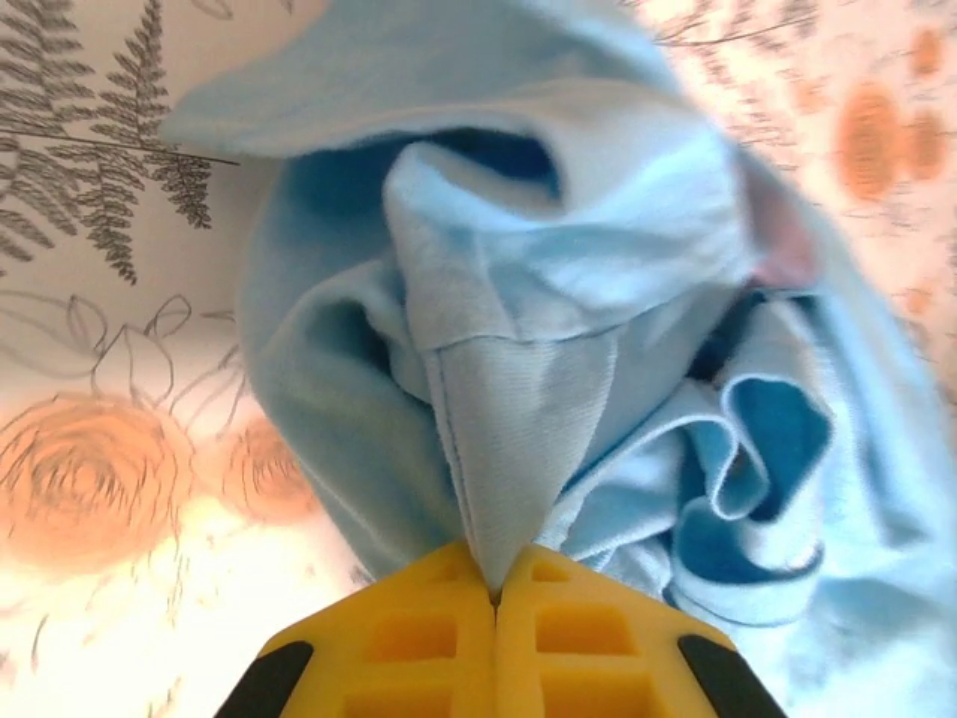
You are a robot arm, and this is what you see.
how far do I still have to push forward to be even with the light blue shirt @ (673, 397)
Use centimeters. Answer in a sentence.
Counting only the direction the gripper points, the light blue shirt @ (673, 397) is ahead of the jaw tips by 5.2cm.
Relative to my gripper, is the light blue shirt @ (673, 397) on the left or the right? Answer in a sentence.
Horizontally, the light blue shirt @ (673, 397) is offset from the gripper to the right.
